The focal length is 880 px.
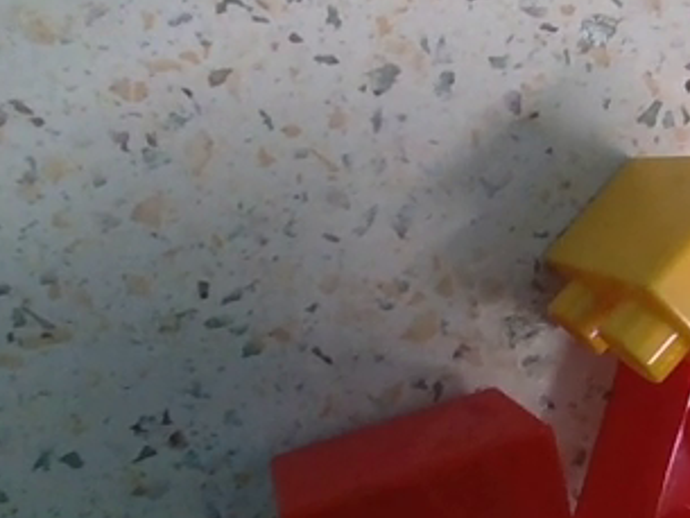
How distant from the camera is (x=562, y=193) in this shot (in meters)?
0.119

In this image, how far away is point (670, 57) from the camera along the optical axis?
0.119m

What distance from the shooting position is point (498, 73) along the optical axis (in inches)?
4.57

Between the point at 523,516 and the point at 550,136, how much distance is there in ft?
0.167

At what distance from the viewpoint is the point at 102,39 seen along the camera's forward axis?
109 millimetres

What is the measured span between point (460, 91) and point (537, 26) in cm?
1.4

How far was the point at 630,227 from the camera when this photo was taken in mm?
103

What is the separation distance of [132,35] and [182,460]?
0.054m

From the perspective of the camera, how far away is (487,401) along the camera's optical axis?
0.372ft

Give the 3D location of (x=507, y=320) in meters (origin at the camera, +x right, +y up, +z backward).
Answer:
(0.022, -0.008, -0.120)

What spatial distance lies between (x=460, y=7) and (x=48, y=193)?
5.7 centimetres

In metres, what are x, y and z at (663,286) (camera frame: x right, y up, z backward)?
(0.033, -0.003, -0.089)

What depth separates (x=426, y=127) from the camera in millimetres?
116

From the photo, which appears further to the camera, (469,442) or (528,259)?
(528,259)

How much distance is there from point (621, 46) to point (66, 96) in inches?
2.84

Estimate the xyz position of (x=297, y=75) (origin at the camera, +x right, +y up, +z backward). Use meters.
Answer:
(-0.006, 0.023, -0.113)

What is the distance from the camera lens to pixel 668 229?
0.310 feet

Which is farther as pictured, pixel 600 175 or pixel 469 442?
pixel 600 175

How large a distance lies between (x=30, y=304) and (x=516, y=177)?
0.064 meters

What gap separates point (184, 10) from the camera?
0.361 feet
